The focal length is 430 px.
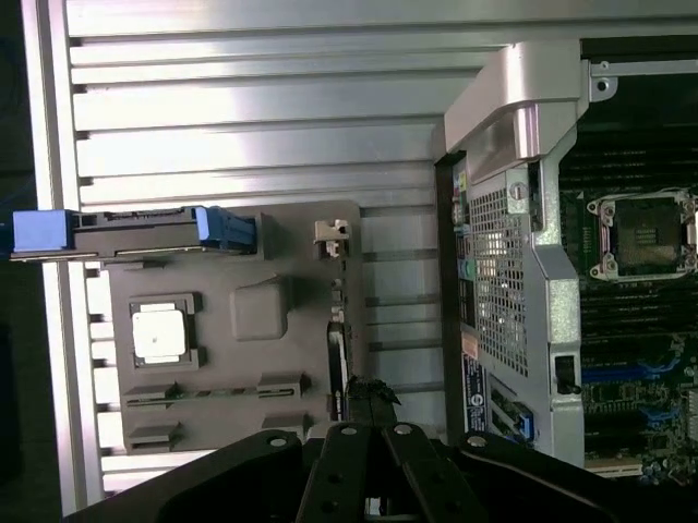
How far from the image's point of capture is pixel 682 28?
1.237 ft

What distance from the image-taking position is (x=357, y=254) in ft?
1.237

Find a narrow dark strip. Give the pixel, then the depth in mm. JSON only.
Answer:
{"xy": [338, 364], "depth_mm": 302}

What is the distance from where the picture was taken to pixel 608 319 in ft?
1.202

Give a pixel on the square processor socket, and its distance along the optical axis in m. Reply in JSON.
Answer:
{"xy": [642, 234], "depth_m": 0.366}

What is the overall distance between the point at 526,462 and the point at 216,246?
0.632 feet

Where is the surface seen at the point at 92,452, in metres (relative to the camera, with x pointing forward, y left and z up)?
(0.380, 0.229, -0.167)

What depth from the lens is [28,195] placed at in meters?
1.232

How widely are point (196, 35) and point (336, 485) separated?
0.401m

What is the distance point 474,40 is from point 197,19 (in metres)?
0.244

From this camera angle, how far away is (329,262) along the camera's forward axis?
376 mm

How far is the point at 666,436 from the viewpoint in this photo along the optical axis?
1.229 feet

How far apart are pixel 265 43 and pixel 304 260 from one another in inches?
7.63

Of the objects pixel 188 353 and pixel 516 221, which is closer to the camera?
pixel 516 221

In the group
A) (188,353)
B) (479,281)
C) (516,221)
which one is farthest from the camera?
(188,353)

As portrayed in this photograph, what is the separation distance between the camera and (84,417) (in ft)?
1.240

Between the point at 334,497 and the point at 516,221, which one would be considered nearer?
the point at 334,497

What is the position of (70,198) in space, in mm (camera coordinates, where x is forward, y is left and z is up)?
(371, 242, 59)

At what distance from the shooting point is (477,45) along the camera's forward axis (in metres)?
0.377
